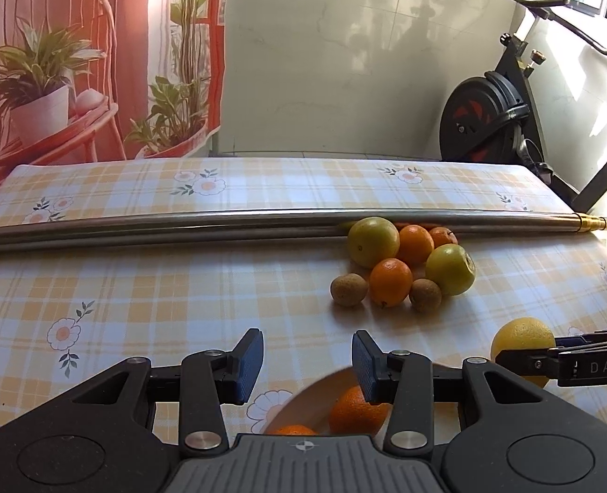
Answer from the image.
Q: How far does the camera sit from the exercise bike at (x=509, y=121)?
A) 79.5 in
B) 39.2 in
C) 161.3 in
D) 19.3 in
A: B
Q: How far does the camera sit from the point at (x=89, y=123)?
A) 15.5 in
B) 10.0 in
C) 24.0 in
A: C
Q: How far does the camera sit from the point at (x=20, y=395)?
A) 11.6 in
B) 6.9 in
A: B
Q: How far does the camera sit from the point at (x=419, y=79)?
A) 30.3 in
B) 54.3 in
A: B
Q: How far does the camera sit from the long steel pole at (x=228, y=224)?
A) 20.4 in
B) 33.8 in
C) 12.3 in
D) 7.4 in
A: C
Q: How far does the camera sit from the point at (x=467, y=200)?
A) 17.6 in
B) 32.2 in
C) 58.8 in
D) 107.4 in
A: A
